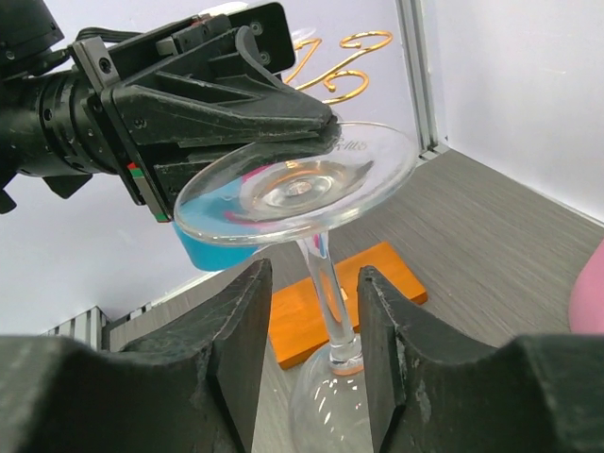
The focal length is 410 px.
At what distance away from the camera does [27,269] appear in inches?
26.58

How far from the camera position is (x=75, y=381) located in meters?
0.04

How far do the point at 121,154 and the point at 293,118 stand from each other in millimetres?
86

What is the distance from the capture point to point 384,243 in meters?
0.61

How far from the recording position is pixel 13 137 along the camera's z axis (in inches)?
8.60

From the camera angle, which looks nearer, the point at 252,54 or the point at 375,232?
the point at 252,54

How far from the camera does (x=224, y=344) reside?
7.9cm

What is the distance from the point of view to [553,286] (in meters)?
0.49

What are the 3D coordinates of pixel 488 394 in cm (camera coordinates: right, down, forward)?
(2.0, 1.8, 4.2)

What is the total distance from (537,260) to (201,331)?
0.55m

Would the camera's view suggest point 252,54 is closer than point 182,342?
No

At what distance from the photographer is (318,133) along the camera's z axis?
134mm

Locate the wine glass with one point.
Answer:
(295, 184)

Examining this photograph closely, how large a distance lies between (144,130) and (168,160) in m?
0.01

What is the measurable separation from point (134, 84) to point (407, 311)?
0.13 meters

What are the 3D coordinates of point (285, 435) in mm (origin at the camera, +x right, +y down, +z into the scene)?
(-18, 236, 458)

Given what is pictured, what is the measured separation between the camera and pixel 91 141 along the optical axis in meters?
0.20

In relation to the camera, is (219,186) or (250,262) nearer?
(219,186)
